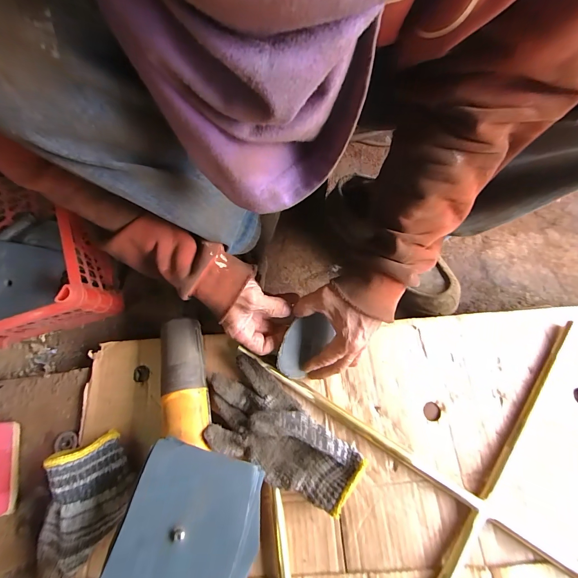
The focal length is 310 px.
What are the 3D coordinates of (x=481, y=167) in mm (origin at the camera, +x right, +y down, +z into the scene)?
(178, -113, 284)

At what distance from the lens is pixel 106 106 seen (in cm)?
17.6

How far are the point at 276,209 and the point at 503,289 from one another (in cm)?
50.6

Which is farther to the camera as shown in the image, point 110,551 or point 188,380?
point 188,380

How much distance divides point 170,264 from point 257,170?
185 mm

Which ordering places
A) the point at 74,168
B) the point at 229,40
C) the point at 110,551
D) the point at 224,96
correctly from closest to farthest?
the point at 229,40, the point at 224,96, the point at 74,168, the point at 110,551

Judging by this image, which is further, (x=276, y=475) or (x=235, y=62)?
(x=276, y=475)

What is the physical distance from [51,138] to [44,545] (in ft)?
1.407

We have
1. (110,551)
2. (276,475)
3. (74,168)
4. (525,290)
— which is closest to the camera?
(74,168)

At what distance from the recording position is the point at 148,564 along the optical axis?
0.299 m

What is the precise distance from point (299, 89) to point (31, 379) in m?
0.528

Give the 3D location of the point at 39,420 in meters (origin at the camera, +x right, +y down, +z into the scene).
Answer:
(-0.344, 0.181, 0.429)

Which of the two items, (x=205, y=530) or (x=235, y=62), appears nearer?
(x=235, y=62)

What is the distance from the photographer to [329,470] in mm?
393

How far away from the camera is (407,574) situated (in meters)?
0.365

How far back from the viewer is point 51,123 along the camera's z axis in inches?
6.37

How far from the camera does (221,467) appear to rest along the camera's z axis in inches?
13.12

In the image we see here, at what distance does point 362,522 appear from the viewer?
1.271ft

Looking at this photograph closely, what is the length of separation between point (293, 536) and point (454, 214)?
1.368ft

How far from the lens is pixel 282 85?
13.2 cm

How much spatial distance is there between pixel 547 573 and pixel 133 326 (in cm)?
63.8

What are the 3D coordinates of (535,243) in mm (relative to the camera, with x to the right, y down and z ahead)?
(479, -90, 598)

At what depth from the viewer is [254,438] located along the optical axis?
39.5cm
